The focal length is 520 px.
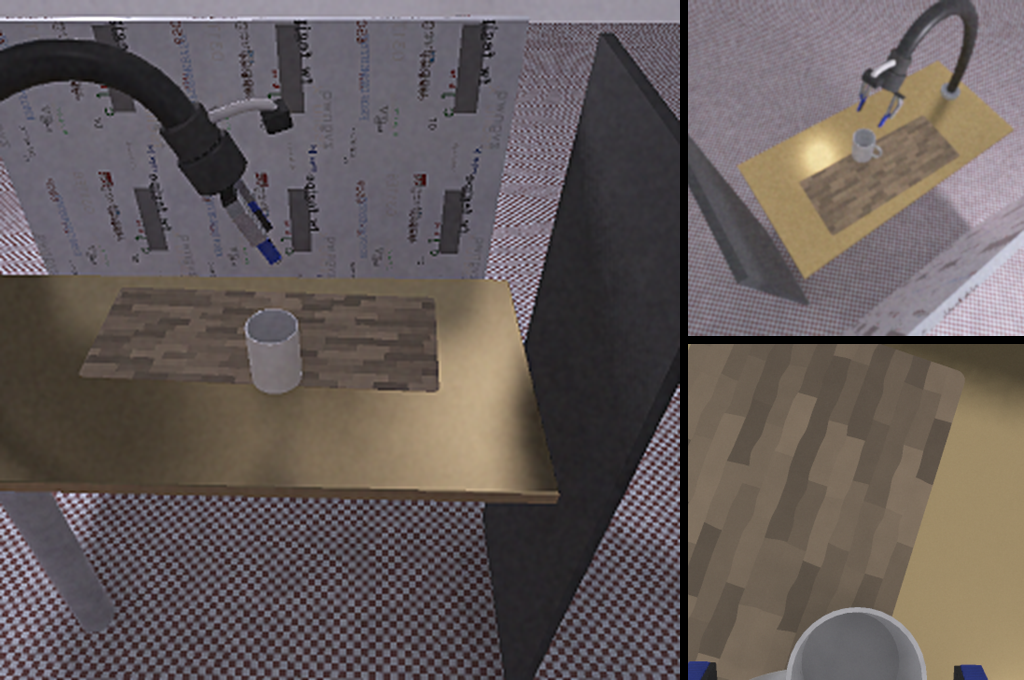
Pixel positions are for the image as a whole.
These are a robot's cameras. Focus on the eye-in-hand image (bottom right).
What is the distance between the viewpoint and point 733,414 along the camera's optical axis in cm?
45.9

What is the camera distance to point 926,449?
0.462 metres

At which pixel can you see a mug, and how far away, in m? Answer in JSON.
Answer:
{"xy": [854, 649], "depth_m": 0.422}

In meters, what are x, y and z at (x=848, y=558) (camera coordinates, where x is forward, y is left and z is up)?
(0.440, 0.007, -0.039)

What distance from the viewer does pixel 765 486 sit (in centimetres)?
44.9

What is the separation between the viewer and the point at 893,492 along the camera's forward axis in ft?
1.486

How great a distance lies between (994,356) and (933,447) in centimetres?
11.1

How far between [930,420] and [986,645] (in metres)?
0.202

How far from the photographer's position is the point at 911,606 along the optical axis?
1.433 ft

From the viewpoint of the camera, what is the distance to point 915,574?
442 millimetres

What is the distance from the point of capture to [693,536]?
0.438 meters

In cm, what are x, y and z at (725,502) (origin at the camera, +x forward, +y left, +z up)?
(44.4, 11.1, 0.8)

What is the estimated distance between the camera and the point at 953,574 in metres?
0.444

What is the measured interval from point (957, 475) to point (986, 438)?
4.5 cm
